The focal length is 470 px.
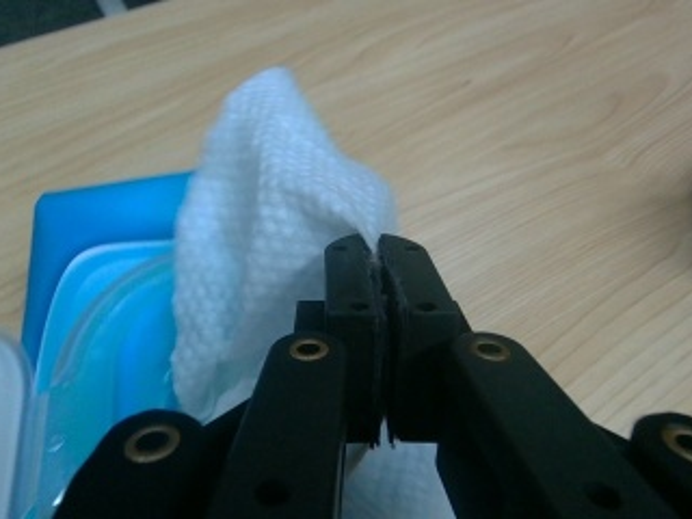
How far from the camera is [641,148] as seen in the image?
0.280 meters

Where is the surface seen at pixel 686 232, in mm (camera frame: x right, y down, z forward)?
(175, -14, 247)

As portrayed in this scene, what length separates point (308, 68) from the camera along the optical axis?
30.9 centimetres

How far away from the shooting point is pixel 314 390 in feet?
0.204

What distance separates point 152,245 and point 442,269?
135 millimetres

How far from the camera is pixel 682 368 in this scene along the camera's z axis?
0.677ft

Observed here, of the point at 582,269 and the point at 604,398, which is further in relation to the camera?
the point at 582,269

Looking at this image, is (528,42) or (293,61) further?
(528,42)

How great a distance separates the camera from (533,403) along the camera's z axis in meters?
0.060

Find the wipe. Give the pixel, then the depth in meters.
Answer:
[269,206], 0.115 meters

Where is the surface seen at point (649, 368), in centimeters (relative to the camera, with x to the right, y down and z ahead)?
(13.1, 4.7, 20.6)

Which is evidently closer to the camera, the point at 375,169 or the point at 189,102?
the point at 375,169

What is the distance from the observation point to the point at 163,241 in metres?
0.151

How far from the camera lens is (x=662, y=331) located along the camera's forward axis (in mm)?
216

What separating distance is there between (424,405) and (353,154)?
0.206 meters

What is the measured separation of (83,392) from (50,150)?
19.5 cm

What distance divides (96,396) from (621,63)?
0.367 metres

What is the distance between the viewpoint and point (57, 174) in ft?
0.824
